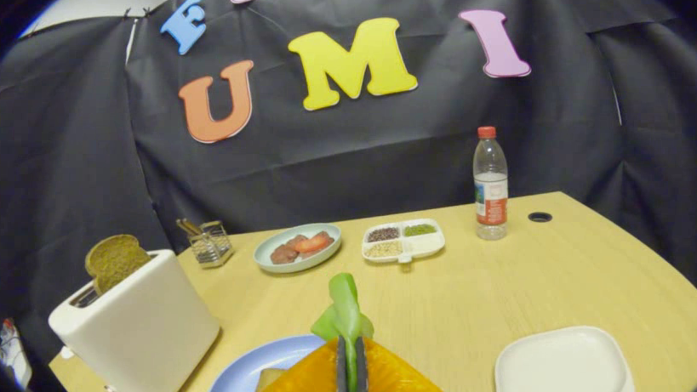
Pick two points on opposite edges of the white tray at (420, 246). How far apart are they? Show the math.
Actual size ~ 16.3 cm
Opposite edges: (362, 247), (443, 236)
Size in pixels = sqrt((443 - 362)**2 + (247 - 236)**2) = 82 px
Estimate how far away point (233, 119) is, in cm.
80.5
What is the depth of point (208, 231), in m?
0.58
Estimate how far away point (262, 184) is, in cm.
87.3
